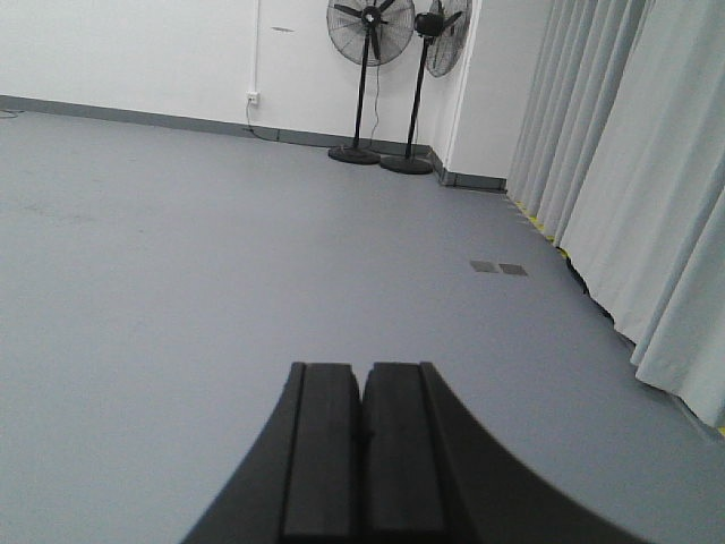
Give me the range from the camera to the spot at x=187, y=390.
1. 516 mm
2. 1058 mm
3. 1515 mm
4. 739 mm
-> 3
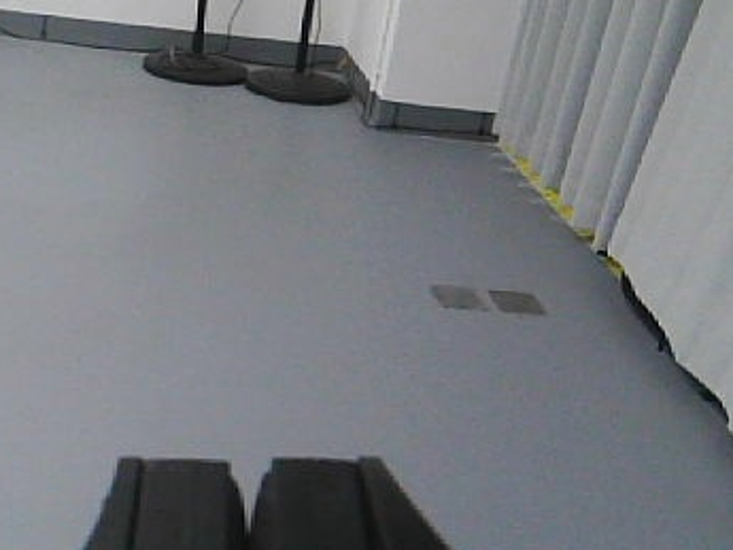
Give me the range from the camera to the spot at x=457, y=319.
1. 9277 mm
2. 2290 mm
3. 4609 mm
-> 2
